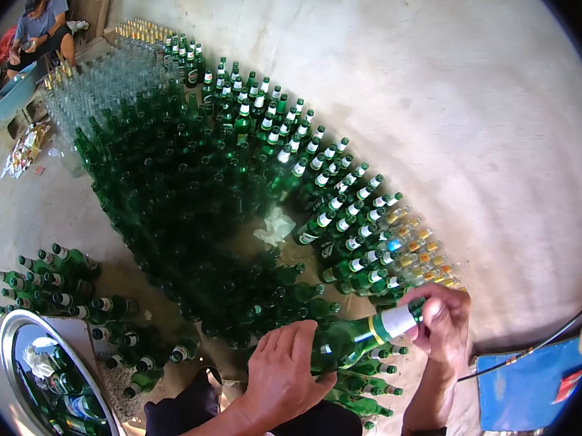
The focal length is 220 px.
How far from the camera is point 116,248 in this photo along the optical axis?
24.86 inches

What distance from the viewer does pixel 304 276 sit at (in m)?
0.826

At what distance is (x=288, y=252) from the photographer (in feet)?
2.740

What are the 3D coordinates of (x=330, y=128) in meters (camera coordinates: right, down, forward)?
(0.168, -0.371, 0.873)

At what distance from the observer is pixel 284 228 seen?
867mm

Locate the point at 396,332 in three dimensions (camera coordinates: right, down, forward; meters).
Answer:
(0.114, 0.122, 0.198)

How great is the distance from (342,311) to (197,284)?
1.867 ft

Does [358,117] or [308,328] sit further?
[358,117]

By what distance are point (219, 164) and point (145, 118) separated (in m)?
0.418

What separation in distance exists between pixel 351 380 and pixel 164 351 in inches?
23.18

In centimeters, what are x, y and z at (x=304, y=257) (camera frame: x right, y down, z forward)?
(5.3, 15.1, 84.1)

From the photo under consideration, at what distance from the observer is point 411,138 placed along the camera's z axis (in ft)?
2.187

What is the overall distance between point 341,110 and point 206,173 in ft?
1.839

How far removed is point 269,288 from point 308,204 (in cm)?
35.6

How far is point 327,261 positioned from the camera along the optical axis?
0.785m

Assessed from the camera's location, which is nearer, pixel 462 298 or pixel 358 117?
pixel 462 298

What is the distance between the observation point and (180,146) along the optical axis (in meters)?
0.694

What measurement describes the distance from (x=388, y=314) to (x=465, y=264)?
93.6 cm

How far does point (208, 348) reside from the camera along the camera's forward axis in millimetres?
606

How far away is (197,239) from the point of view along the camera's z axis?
617 mm
